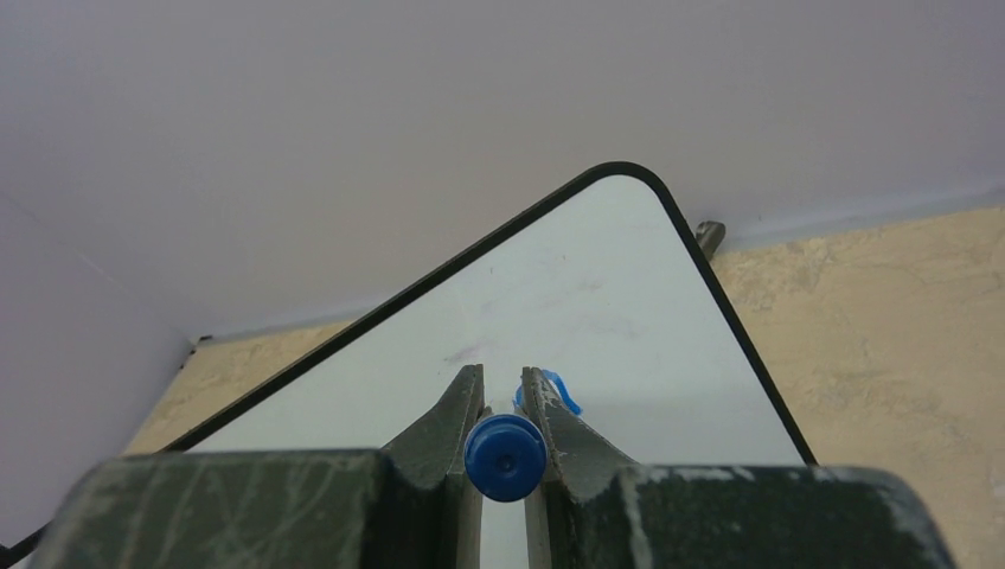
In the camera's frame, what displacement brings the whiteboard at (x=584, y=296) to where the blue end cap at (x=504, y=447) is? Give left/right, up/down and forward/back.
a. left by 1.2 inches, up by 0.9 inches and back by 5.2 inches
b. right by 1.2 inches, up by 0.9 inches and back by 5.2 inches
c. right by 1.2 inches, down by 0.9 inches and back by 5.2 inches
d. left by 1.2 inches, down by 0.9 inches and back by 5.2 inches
d. left by 1.2 inches, down by 0.9 inches and back by 5.2 inches
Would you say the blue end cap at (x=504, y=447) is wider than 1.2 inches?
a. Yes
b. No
b. No
